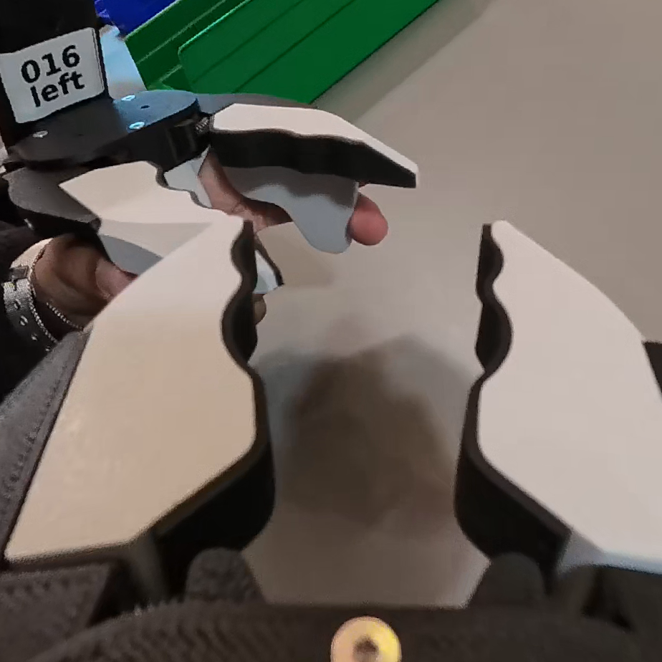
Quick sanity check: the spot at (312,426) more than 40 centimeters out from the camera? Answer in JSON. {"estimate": false}
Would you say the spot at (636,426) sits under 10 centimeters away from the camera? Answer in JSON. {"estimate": true}
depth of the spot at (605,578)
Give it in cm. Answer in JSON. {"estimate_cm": 6.5}
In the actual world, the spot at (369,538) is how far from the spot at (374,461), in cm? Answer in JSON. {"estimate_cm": 2.9}
